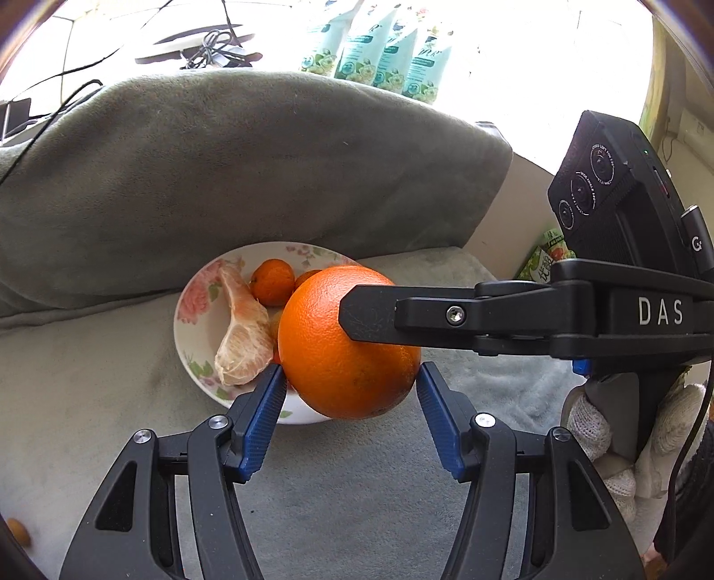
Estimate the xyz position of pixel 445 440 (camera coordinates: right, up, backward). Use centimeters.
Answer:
(3.0, -4.6, -7.6)

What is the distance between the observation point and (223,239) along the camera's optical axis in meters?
0.223

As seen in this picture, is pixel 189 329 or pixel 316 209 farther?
pixel 316 209

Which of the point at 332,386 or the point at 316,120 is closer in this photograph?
the point at 332,386

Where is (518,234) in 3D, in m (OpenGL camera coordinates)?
(0.372, 0.138, -0.521)

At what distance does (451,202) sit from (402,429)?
277 mm

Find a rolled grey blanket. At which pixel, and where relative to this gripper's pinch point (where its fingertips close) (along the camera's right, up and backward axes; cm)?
(245,178), offset (-8.4, 12.8, -6.0)

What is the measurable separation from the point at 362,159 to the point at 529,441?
0.243 meters

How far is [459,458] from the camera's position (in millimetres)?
65

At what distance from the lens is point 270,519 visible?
0.118 m

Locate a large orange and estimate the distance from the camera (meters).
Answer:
(348, 348), 0.095 meters

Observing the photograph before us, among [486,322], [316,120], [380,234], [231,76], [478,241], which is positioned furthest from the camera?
[478,241]

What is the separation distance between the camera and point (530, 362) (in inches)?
10.09

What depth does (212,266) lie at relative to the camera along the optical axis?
21.7cm

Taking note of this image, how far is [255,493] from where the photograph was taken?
0.421 feet

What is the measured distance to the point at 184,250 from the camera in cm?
20.4

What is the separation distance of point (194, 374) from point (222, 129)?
0.539 ft

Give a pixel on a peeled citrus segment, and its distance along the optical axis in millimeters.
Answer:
(241, 338), 164 millimeters

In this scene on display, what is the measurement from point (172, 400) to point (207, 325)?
6.5 centimetres

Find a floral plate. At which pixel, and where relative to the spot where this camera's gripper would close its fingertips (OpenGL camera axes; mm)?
(187, 321), offset (-121, 16, -45)

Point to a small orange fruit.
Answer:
(17, 528)

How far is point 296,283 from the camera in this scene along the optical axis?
229 millimetres
